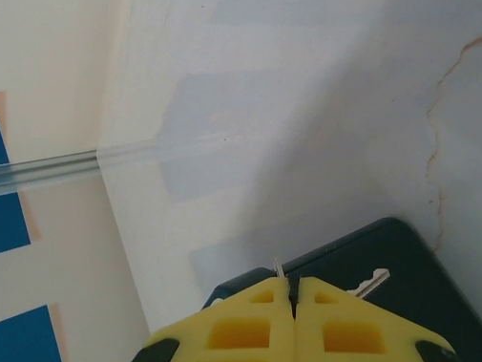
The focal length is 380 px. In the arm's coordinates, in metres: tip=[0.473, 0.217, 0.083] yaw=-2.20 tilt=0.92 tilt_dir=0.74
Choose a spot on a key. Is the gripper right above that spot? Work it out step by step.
Key: at (372, 280)
Where the gripper would land: (448, 223)
Error right in the image ≈ -0.008 m
Error up in the image ≈ -0.016 m
Image right, in the arm's axes = (cos(yaw), sin(yaw)) = (cos(-2.20), sin(-2.20)) = (-0.589, -0.808)
Image up, in the arm's axes = (-sin(yaw), cos(yaw)) = (0.808, -0.589)
Move = error right · image right + error up · image up = -0.008 · (-0.589, -0.808) + (-0.016) · (0.808, -0.589) = (-0.008, 0.016) m
New position = tip + move = (0.473, 0.217) + (-0.008, 0.016) = (0.465, 0.233) m
Distance to move = √((-0.008)² + 0.016²) = 0.018 m
Lined up (within 0.02 m)? 0.018 < 0.02, so yes
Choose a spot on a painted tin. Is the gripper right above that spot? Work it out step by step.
Painted tin: at (436, 317)
Where the gripper would land: (448, 223)
Error right in the image ≈ 0.009 m, ignoring height (the point only appears left of the landing spot because of the viewpoint)
Error up in the image ≈ -0.027 m
Image right, in the arm's axes = (cos(yaw), sin(yaw)) = (cos(-2.20), sin(-2.20)) = (-0.589, -0.808)
Image up, in the arm's axes = (-sin(yaw), cos(yaw)) = (0.808, -0.589)
Move = error right · image right + error up · image up = 0.009 · (-0.589, -0.808) + (-0.027) · (0.808, -0.589) = (-0.027, 0.009) m
New position = tip + move = (0.473, 0.217) + (-0.027, 0.009) = (0.446, 0.226) m
Distance to move = √((-0.027)² + 0.009²) = 0.028 m
Lined up (within 0.02 m)? 0.028 ≥ 0.02, so no
